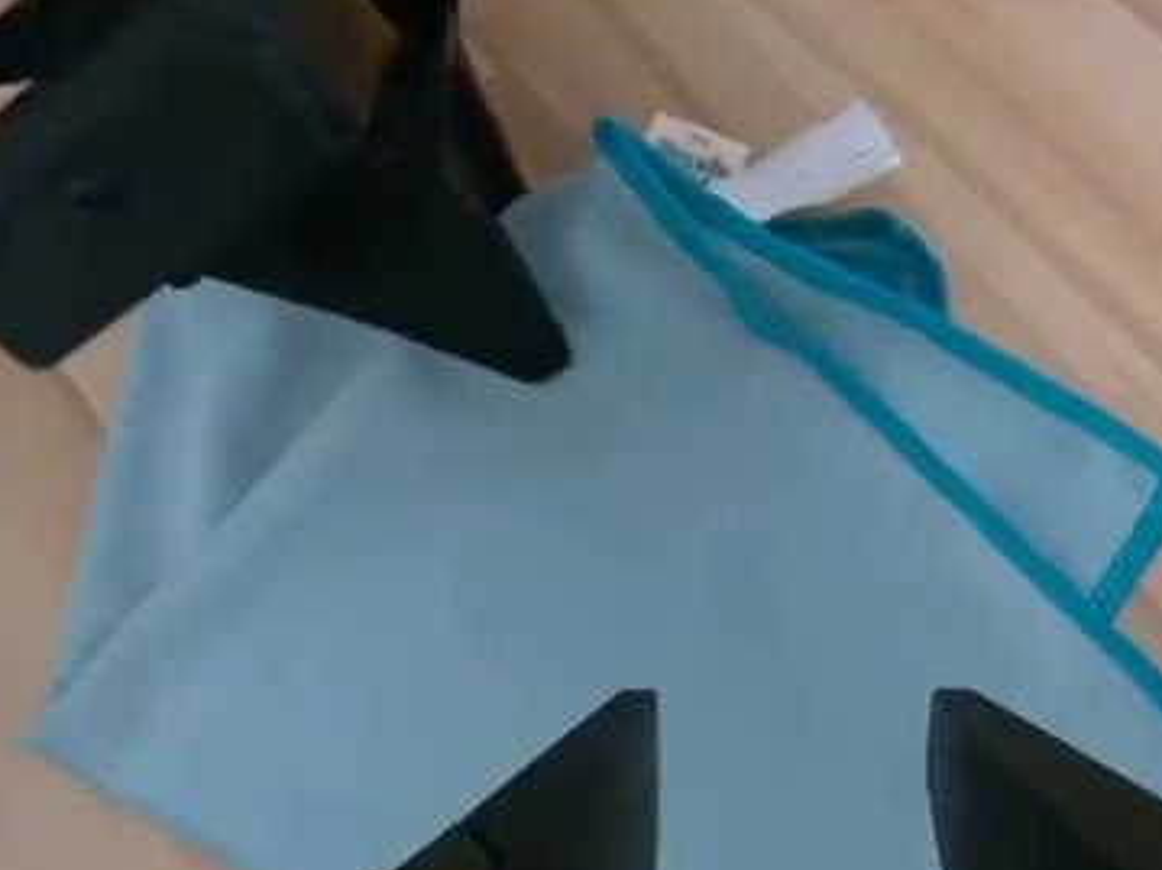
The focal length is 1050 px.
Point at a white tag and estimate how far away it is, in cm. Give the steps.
Position in the image: (836, 156)
Opposite edges: (742, 212), (885, 130)
Size in pixels = √((885 - 742)² + (212 - 130)²) = 165 px
Actual size ≈ 4.0 cm
Distance from the camera = focal length · actual size / size in pixels = 1050 · 4.0 / 165 = 25.5 cm
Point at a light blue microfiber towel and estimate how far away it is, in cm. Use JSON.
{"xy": [801, 522], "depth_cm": 23.8}
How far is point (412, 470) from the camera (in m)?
0.253
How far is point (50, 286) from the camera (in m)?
0.122
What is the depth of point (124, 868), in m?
0.246
